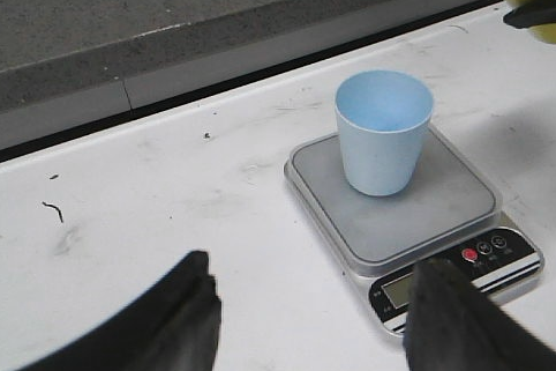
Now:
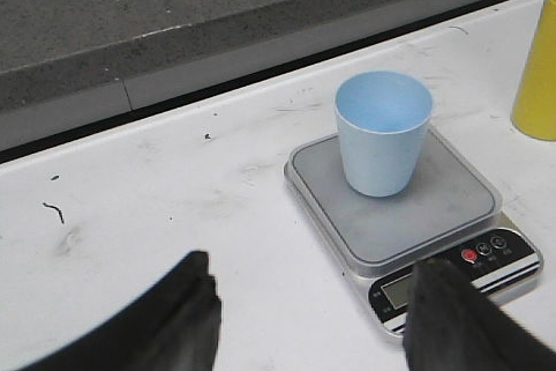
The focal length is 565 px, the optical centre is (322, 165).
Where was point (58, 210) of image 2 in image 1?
[57, 210]
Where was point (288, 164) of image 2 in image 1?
[288, 163]
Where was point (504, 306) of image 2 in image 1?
[504, 306]
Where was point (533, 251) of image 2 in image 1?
[533, 250]
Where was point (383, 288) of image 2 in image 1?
[383, 287]
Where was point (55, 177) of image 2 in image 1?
[55, 176]
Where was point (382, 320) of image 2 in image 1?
[382, 320]
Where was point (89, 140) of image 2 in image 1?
[88, 139]
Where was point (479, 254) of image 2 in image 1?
[479, 254]
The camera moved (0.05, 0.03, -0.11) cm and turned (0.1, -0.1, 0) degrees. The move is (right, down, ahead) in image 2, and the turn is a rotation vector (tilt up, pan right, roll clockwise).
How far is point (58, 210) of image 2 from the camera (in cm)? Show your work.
Same point in image 1: (57, 210)
Lens distortion: small
Without the rotation = (57, 210) rotated by (-0.1, 0.1, 0) degrees = (58, 211)
Disparity in y = 211 − 210 = 1 px, too small to triangulate
Depth by eye ≈ 50.8 cm
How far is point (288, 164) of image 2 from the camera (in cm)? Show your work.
Same point in image 1: (288, 163)
Lens distortion: small
Without the rotation = (288, 163) rotated by (-0.1, 0.1, 0) degrees = (289, 164)
Disparity in x = 289 − 288 = 1 px, too small to triangulate
Depth by eye ≈ 49.5 cm
